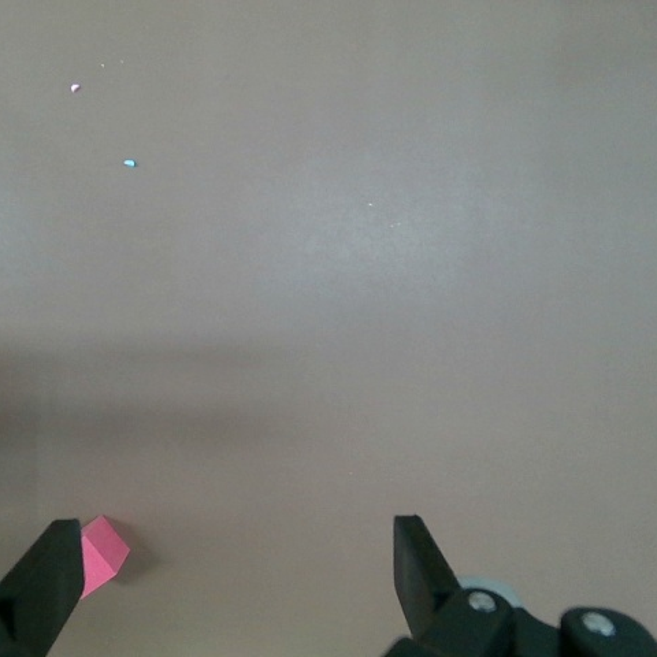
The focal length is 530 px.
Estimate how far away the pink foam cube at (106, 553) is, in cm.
64.6
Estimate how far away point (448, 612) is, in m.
0.104
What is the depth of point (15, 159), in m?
0.626
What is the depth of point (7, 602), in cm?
11.3
